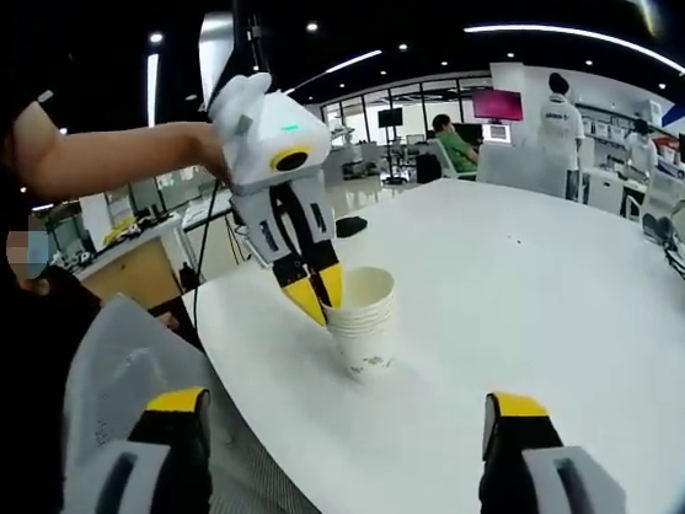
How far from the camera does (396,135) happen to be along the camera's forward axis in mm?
5167

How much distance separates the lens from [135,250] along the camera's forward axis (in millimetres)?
1390

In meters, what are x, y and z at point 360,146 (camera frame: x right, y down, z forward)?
(0.394, -2.412, 5.293)

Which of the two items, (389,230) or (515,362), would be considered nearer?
(515,362)

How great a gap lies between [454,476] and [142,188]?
6509 mm

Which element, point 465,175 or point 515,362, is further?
point 465,175

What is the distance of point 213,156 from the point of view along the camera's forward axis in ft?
0.691

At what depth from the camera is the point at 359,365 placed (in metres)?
0.245

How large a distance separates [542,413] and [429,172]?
4.539 meters

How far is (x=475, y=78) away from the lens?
401.5 cm

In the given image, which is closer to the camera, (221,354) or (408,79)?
(221,354)

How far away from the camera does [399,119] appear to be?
4010mm

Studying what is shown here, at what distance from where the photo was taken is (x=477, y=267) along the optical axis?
0.433 m

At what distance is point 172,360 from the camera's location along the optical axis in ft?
0.865

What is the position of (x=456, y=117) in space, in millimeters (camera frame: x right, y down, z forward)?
(2486, -3121, 4711)

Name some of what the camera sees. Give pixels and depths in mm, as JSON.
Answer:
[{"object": "white table", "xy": [541, 285], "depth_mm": 347}]

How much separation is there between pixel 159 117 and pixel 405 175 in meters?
5.341

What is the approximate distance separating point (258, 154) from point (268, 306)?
0.328m
